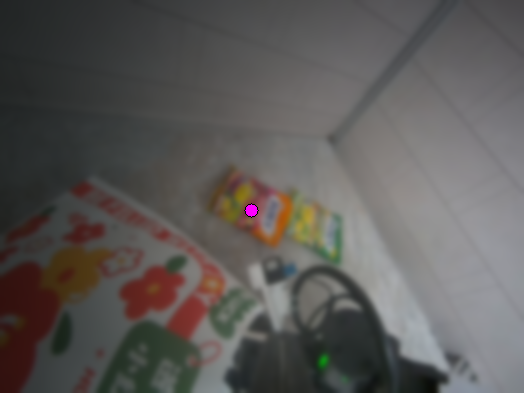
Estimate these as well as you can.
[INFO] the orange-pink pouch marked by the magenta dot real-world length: 162 mm
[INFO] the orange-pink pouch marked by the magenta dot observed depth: 468 mm
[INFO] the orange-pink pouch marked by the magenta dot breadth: 110 mm
